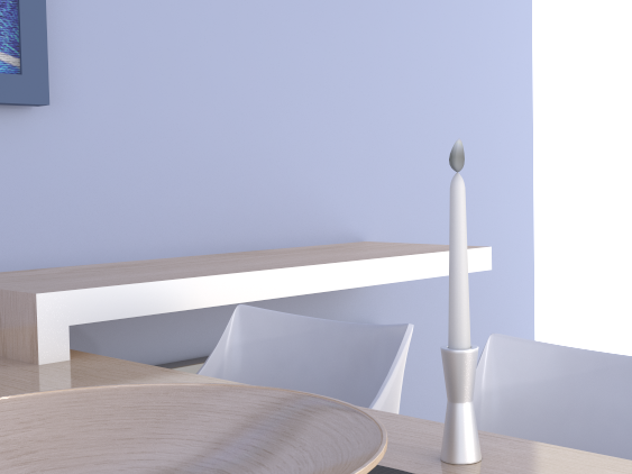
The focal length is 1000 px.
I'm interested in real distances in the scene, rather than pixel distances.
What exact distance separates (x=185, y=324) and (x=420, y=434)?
1389 mm

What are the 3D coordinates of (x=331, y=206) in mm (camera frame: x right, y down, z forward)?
(46, -88, 2846)

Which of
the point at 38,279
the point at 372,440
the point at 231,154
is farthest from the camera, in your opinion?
the point at 231,154

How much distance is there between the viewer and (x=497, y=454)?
109 cm

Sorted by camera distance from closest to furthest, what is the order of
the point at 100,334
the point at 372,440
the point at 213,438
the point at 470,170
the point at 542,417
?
the point at 372,440, the point at 213,438, the point at 542,417, the point at 100,334, the point at 470,170

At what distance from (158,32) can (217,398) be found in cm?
152

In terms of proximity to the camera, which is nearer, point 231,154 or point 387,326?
point 387,326

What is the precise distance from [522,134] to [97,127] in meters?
1.70

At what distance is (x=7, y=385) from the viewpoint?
1557 mm

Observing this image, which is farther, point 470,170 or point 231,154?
point 470,170

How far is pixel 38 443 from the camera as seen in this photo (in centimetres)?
102

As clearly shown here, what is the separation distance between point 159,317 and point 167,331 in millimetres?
44

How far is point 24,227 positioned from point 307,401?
4.39 ft

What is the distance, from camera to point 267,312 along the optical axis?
6.15 feet

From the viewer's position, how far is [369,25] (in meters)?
2.93

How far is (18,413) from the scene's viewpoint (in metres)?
1.06

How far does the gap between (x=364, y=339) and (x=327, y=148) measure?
46.6 inches

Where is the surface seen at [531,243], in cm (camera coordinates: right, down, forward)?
(78, 2, 355)

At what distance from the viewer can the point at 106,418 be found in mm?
1070

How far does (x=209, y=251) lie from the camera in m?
2.55

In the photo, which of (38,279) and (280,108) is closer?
(38,279)

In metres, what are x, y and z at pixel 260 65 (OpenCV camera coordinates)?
(-0.14, -0.45, 2.65)

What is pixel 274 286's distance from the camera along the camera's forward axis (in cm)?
209
